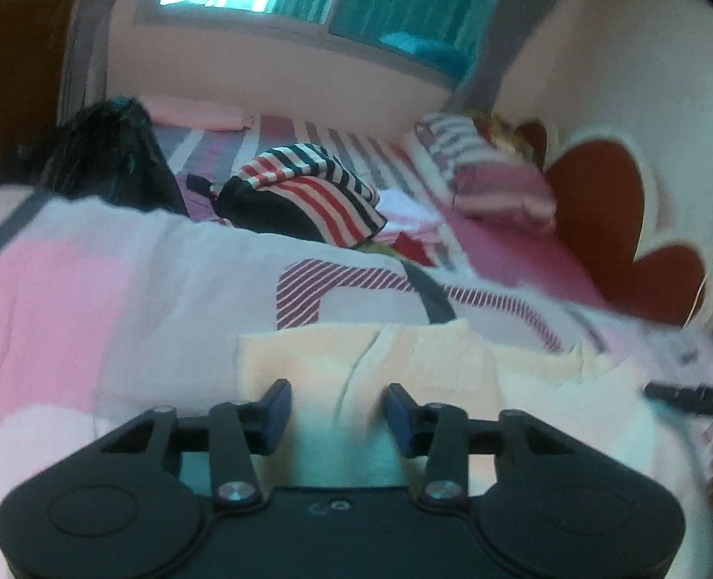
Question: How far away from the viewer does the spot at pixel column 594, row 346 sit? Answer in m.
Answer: 0.312

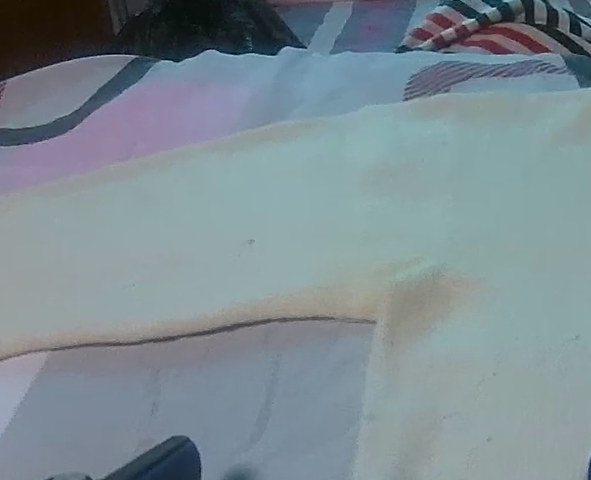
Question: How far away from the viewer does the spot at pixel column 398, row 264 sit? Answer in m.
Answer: 0.231

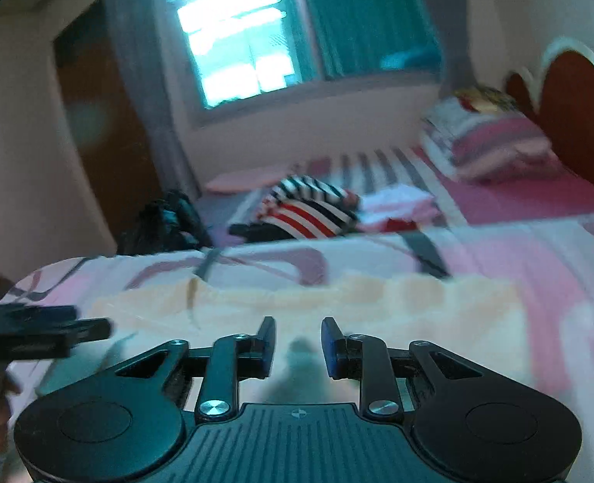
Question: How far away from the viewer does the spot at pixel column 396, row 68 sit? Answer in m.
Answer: 1.446

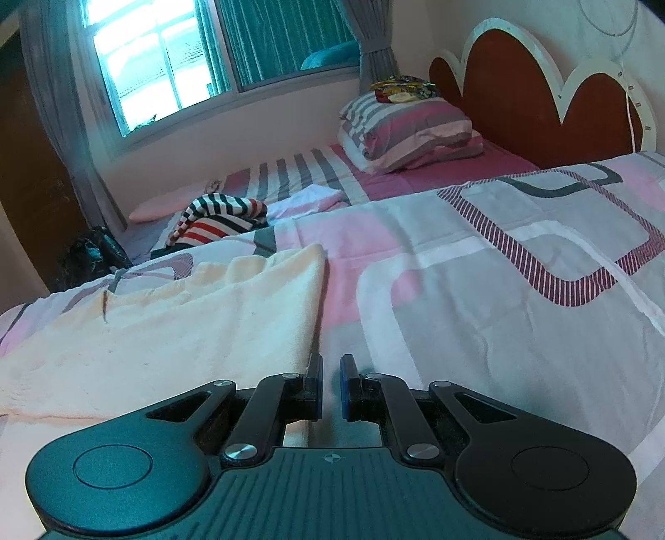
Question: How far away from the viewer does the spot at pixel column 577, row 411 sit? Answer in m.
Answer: 0.129

